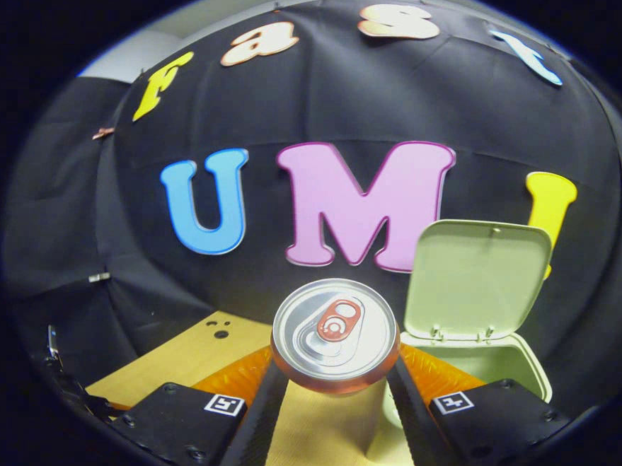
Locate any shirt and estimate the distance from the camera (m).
Not found

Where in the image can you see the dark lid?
No dark lid visible

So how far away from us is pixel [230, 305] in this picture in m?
0.738

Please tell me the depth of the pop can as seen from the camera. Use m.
0.080

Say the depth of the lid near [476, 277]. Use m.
0.226

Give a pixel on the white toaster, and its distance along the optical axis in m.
No white toaster in view

